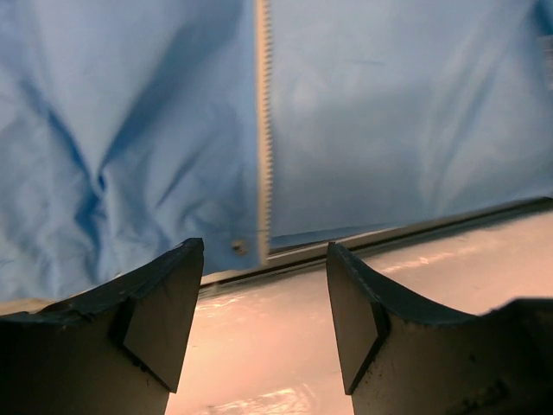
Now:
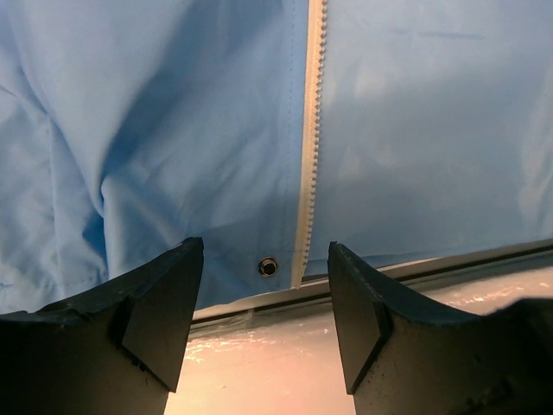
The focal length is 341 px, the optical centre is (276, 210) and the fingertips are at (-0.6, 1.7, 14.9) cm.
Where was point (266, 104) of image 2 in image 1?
[228, 108]
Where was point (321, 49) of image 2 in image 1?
[265, 67]
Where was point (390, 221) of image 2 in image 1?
[326, 203]
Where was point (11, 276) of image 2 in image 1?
[13, 253]
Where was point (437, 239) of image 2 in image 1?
[359, 217]
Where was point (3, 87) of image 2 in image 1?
[4, 98]
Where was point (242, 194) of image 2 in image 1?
[214, 184]
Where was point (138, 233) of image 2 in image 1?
[130, 207]
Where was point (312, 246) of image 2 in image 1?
[272, 227]
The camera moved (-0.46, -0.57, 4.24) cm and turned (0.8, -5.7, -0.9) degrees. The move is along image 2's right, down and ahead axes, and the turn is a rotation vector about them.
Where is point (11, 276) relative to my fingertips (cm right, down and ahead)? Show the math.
Match in image 1: (13, 253)
Lens distortion: small
Without the rotation = (13, 253) rotated by (-0.8, 5.7, 0.9) degrees = (62, 251)
Shift in x = 62 - 11 = 51 px
Pixels from centre = 62 - 276 = -214 px
Depth = (focal length × move right - pixels from centre × move ahead) / shift = (341 × (-0.46) - (-214) × 4.24) / 51 = (-156.86 - (-907.36)) / 51 = 750.5 / 51 = 14.7 cm
Right of the camera ≈ -11.6 cm
Down from the camera ≈ 2.9 cm
Offset = (right, down, depth) - fingertips = (-11.6, 2.9, 14.7) - (-0.6, 1.7, 14.9) = (-11.0, 1.2, -0.2) cm
Is that point where the fingertips would close? no
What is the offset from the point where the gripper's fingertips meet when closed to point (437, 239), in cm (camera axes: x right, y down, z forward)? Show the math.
Match in image 1: (359, 217)
Lens distortion: small
Without the rotation = (359, 217) rotated by (-0.8, 5.7, 0.9) degrees = (396, 224)
Shift in x = 396 - 437 = -41 px
Pixels from centre = 396 - 276 = 120 px
Depth = (focal length × move right - pixels from centre × move ahead) / shift = (341 × (-0.46) - 120 × 4.24) / (-41) = (-156.86 - 508.8) / (-41) = -665.66 / (-41) = 16.2 cm
Right of the camera = (x - centre x) × depth / focal length = (437 - 276) × 16.2 / 341 = 7.6 cm
Down from the camera = (y - centre y) × depth / focal length = (239 - 210) × 16.2 / 341 = 1.4 cm
Offset = (right, down, depth) - fingertips = (7.6, 1.4, 16.2) - (-0.6, 1.7, 14.9) = (8.2, -0.3, 1.3) cm
Is that point where the fingertips would close? no
